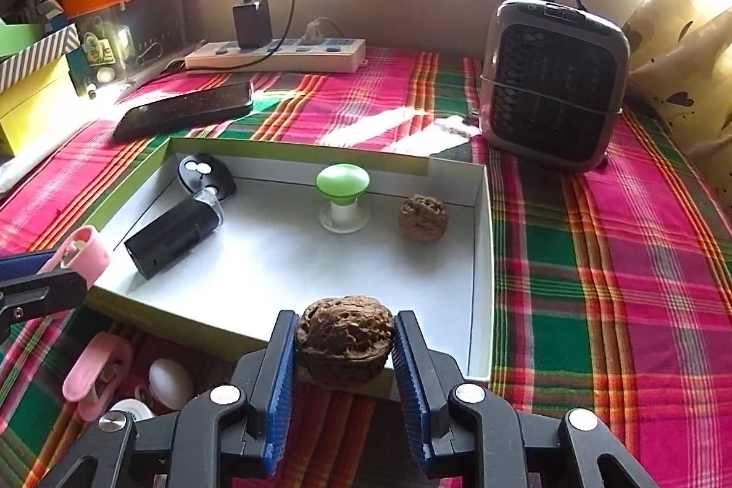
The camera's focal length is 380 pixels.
**If one person said the black cylinder at x=176, y=234 is left of the walnut and another said the walnut is left of the black cylinder at x=176, y=234, which claim would be right, the second claim or the first claim?**
the first claim

**After rotating the frame by 180°, which direction from the black disc, left or right, would you look to find the green knob?**
left

**If this photo were flipped top-to-bottom, which side of the black cylinder at x=176, y=234 would the green knob be on: left or right?**
right

**If the black disc were pushed a little toward the left edge of the frame, would it get farther from the centre?**
yes

